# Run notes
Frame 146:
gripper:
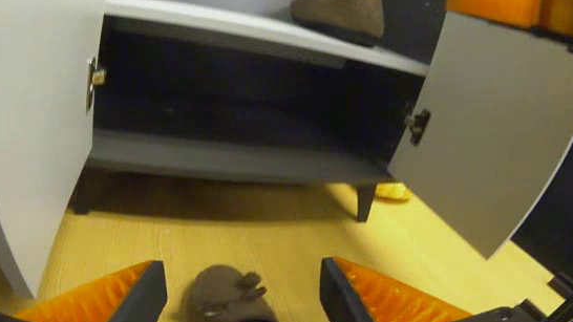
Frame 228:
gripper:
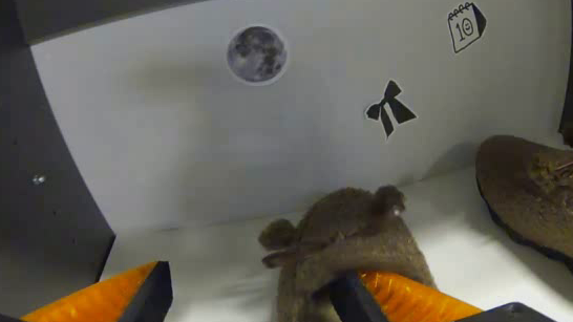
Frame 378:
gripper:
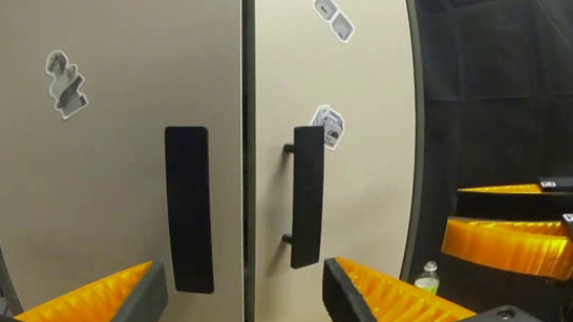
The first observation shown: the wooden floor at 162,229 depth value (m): 0.432
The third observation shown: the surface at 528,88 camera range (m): 0.929
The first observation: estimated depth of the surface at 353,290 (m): 0.125
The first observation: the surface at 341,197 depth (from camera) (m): 0.633
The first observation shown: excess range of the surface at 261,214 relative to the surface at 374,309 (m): 0.418
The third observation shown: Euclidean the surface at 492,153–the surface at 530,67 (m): 0.380
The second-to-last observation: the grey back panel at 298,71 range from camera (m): 0.221
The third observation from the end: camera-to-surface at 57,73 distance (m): 0.193
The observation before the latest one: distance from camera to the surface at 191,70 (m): 0.209
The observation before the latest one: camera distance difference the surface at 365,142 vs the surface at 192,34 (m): 0.070
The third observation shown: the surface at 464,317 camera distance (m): 0.094
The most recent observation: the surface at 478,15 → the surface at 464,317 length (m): 1.318
